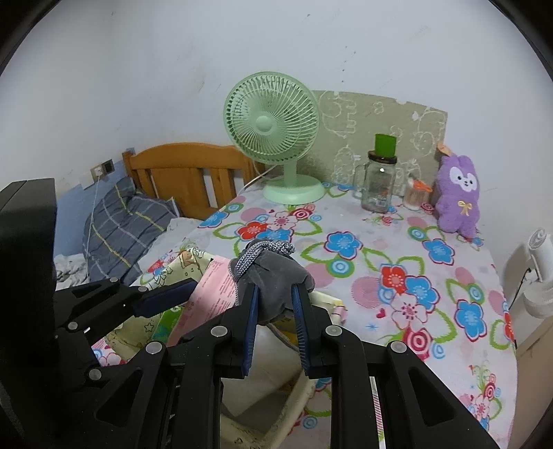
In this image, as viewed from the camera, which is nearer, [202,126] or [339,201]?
[339,201]

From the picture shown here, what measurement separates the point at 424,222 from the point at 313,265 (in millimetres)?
332

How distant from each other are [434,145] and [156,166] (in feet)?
3.797

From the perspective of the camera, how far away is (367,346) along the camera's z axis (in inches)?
2.90

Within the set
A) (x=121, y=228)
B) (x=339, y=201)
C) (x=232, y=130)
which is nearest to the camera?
(x=232, y=130)

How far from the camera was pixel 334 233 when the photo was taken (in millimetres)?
426

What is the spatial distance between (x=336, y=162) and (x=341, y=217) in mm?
226

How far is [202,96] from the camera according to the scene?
64.0 centimetres

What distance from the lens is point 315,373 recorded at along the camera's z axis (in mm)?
66

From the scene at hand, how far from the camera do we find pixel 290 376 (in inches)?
6.67

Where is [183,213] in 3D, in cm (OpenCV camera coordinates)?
(-46.5, -11.7, 101.7)

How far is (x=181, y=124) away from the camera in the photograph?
2.466ft

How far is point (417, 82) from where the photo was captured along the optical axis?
13.67 inches

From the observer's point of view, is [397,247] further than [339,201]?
No

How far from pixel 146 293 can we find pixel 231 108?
42.9cm

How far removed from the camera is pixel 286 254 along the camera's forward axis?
0.463ft

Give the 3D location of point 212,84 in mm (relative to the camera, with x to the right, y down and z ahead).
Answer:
(-222, -546, 594)

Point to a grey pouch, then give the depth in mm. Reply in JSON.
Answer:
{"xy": [273, 280], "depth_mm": 125}
